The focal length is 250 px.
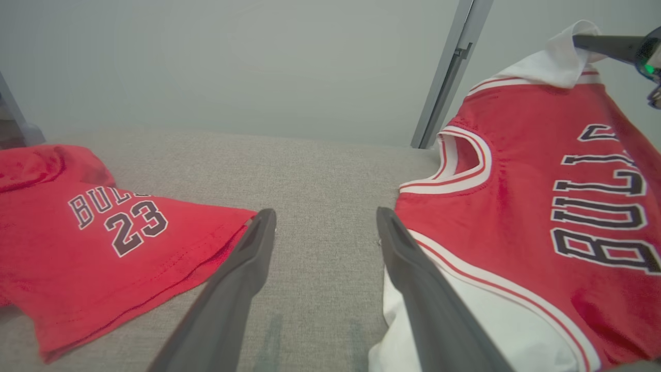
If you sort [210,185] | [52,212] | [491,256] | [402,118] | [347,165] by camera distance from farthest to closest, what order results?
[402,118]
[347,165]
[210,185]
[491,256]
[52,212]

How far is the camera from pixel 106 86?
51.2 centimetres

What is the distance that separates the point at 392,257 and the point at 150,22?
1.974 feet

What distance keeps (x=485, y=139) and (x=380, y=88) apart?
35.5cm

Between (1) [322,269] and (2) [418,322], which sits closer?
(2) [418,322]

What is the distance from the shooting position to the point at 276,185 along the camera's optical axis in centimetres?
25.3

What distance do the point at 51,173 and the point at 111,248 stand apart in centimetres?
8.2

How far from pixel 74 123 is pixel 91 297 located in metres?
0.628

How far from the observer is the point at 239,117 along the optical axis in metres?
0.590

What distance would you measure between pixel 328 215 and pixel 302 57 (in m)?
0.421

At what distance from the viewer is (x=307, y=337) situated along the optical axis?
14.3 centimetres

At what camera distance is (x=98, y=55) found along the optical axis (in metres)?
0.476

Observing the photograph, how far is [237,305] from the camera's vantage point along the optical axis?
6.7 centimetres

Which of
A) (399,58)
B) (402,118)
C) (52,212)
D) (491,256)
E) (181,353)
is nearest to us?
(181,353)

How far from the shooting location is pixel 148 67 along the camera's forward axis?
0.503 metres

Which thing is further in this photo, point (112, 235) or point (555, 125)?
point (555, 125)

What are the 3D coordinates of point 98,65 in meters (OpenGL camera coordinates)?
(-0.457, 0.225, -0.487)

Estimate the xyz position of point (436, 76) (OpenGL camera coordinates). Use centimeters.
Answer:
(24.8, 23.7, -58.7)

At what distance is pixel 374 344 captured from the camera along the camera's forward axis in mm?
144

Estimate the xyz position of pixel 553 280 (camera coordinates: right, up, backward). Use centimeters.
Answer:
(16.0, -7.2, -17.5)

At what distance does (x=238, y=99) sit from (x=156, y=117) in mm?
190

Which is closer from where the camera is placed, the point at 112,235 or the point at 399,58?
the point at 112,235

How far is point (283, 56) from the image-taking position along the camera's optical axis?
1.722 ft
